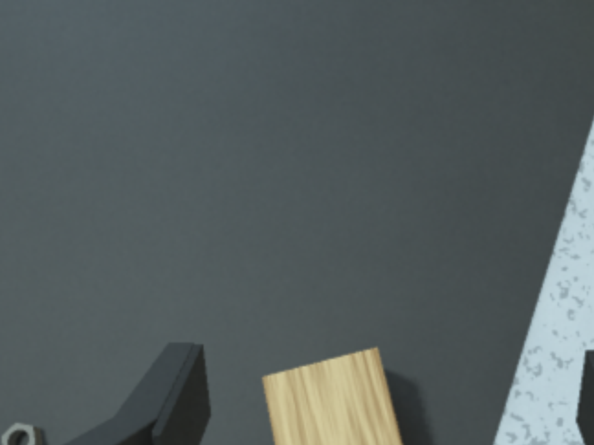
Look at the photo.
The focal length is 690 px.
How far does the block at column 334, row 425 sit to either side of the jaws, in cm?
1.6 centimetres to the left
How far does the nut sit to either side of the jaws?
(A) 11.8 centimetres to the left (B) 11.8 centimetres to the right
A
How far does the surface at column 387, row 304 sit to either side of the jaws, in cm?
0.2 centimetres to the left
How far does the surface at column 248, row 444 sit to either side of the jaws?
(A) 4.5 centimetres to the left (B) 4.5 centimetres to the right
A
